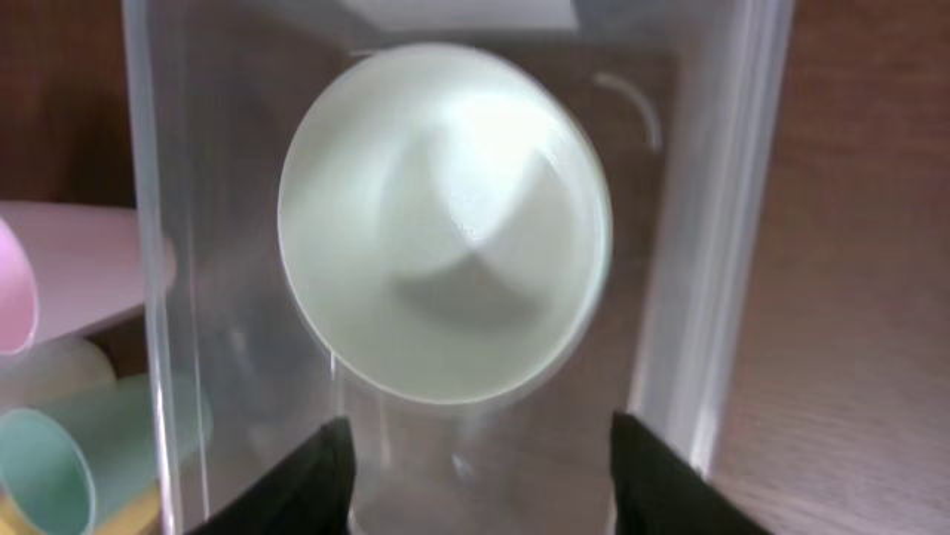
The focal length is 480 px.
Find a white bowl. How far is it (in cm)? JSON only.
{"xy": [443, 208], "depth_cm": 19.8}
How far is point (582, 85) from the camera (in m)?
0.203
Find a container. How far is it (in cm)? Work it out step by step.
Location: (661, 67)
Opposite edges: (146, 266), (747, 266)
Apparent size = 747 − 146 = 601 px
Physical size ≈ 22.9 cm
Depth = focal length × physical size ÷ apparent size = 480 × 22.9 ÷ 601 = 18.3 cm
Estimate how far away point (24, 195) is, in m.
0.347
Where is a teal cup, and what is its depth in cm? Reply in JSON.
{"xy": [77, 440], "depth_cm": 23.6}
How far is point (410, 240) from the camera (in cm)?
20.9
